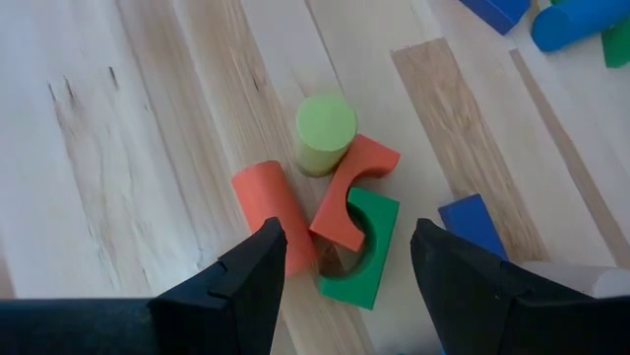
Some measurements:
**Question:** In a straight line, is the red arch near (343, 191) more than 30 millimetres from where the gripper's fingertips are? Write 1 for yes and 0 for no.
**Answer:** 1

**Question:** Considering only the image's vertical axis, to reach the light green cylinder near (325, 128), which way does the green arch near (366, 250) need to move?
**Answer:** Up.

**Question:** Relative to the gripper, is the red cylinder near (267, 205) positioned on the left or the right in this image?
**Answer:** Left.

